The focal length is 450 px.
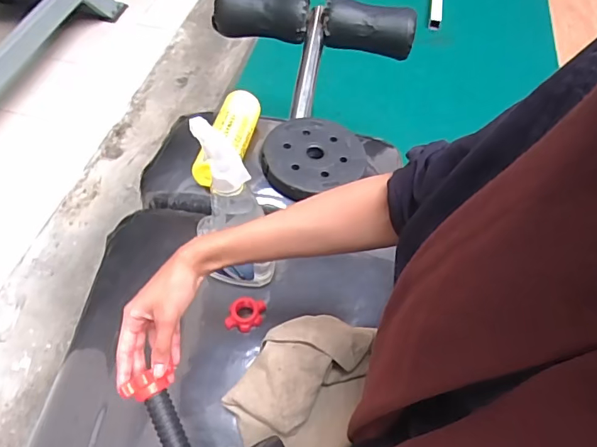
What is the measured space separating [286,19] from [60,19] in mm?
1424

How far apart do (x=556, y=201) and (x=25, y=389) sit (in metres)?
1.262

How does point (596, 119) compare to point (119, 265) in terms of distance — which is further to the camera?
point (119, 265)

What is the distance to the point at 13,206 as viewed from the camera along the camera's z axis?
2.028 metres

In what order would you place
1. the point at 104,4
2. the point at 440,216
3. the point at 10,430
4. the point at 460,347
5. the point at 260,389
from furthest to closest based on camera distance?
the point at 104,4
the point at 10,430
the point at 260,389
the point at 440,216
the point at 460,347

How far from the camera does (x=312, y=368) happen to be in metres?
0.509

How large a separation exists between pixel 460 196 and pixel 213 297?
0.373 metres

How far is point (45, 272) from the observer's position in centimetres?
127.6

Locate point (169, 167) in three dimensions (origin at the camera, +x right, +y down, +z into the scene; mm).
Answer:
(-225, -97, 790)

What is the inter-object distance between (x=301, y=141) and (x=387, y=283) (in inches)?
11.51

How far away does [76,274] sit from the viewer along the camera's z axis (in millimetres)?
1285

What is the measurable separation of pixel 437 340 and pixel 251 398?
328 millimetres

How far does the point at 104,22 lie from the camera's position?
89.18 inches

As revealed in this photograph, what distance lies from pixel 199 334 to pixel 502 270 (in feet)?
1.484

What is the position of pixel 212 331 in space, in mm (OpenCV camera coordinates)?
(-109, 136, 573)

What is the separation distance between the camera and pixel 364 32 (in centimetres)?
114.0

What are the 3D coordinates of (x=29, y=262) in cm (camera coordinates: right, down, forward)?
(-77.5, 11.3, 130.4)

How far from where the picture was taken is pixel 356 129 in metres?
1.984

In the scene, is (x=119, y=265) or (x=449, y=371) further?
(x=119, y=265)

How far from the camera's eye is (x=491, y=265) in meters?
0.193

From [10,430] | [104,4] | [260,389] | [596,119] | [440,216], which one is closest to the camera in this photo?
[596,119]

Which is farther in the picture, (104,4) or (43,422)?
(104,4)

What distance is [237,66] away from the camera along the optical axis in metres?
1.807
